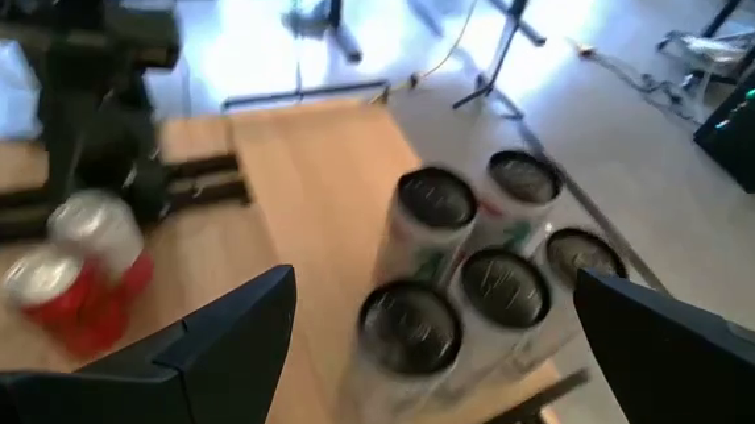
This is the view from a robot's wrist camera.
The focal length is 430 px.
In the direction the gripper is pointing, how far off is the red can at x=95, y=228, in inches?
It's 10.9 inches.
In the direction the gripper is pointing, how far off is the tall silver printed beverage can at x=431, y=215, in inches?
It's 5.9 inches.
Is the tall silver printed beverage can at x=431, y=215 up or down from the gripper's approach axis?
Move the gripper down.
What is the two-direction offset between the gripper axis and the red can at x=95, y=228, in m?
You'd move 0.311 metres to the left and 0.105 metres down.
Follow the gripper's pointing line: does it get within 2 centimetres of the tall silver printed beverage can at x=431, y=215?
no
